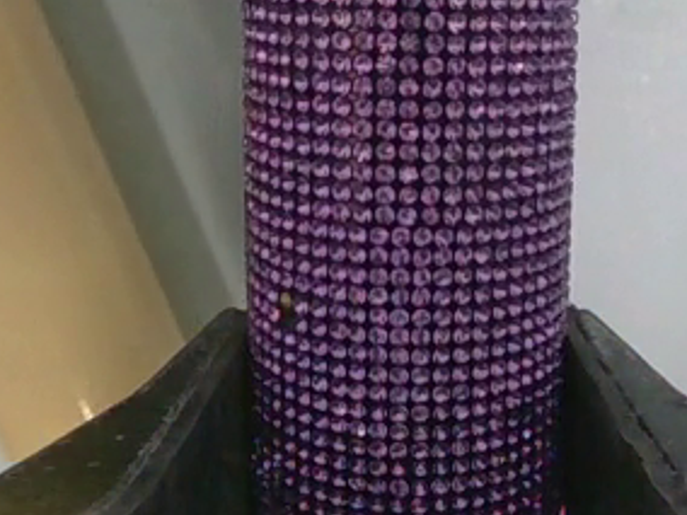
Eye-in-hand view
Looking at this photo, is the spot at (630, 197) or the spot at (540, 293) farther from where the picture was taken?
The spot at (630, 197)
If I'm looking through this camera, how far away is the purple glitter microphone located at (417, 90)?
~4.2 inches
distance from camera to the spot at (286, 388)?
~4.8 inches
